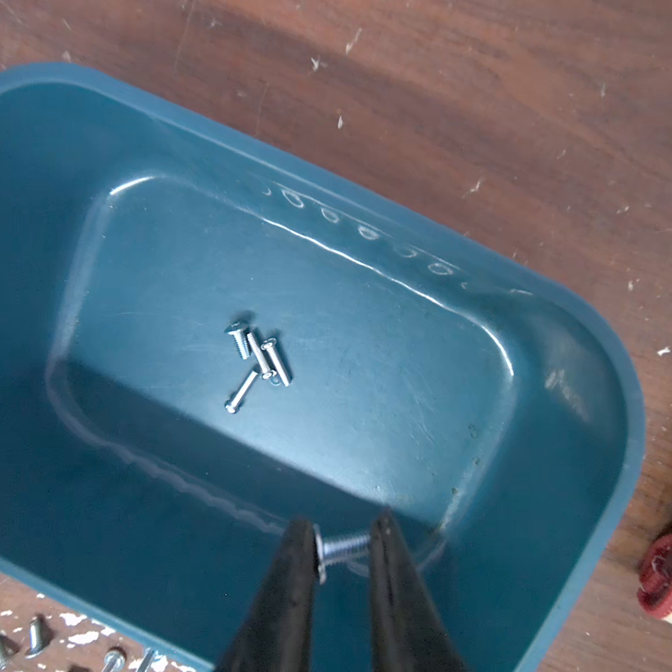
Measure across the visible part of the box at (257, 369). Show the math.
True span ≈ 16.7 cm
Opposite edges: (132, 638), (346, 181)
Span in pixels = sqrt((346 - 132)^2 + (638 - 181)^2) = 505 px
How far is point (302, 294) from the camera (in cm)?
18.1
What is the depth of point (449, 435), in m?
0.185
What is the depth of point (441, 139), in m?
0.171
